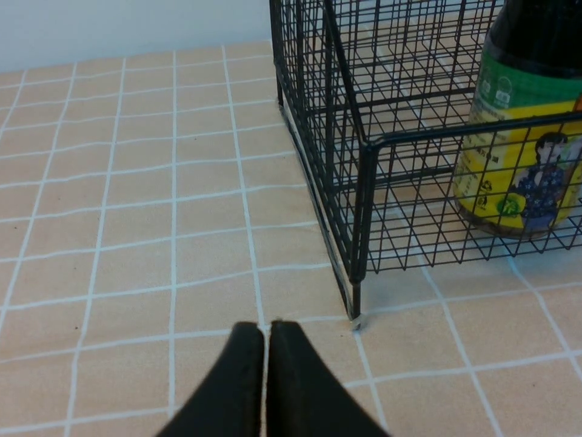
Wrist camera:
So how far is the surface at (438, 204) from the surface at (303, 281)? No need to be exact. Write numbers in words.
one hundred nine millimetres
From where this photo was taken, how far away is the surface at (368, 25)? No need to be exact. Write numbers in words.
five hundred sixty millimetres
Give me the direct distance from the surface at (106, 411) to the surface at (368, 25). No need to be exact. Write numbers in words.
four hundred forty-nine millimetres
Give the depth of the surface at (106, 411) relative to the camera. No need to be exact. Write numbers in words.
two hundred fifty-four millimetres
Distance of the surface at (416, 227) from the lens? No need to be exact. Write numbers in words.
three hundred forty-four millimetres
Work out which of the surface at (245, 127) and the surface at (438, 204) is closer to the camera.
the surface at (438, 204)
